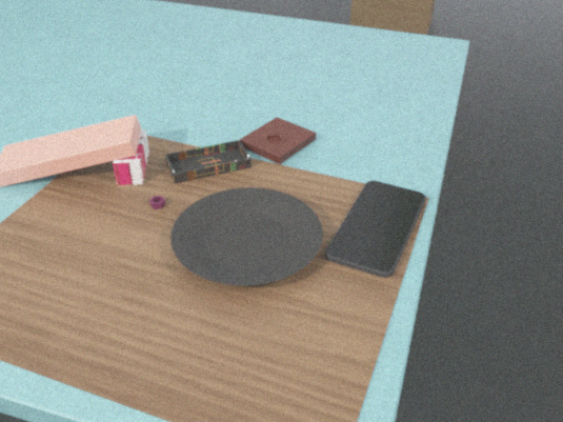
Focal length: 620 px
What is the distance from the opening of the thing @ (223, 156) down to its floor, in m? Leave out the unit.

0.012

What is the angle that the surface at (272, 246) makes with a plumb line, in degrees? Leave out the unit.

90

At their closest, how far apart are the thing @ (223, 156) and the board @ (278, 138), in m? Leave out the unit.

0.005

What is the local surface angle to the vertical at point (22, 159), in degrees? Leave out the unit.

77

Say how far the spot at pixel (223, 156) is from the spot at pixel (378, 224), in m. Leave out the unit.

0.242

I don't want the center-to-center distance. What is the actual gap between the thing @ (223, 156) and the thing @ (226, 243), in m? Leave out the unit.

0.059

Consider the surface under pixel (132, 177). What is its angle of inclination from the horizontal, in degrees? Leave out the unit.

90

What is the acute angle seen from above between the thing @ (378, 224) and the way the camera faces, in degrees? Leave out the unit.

25

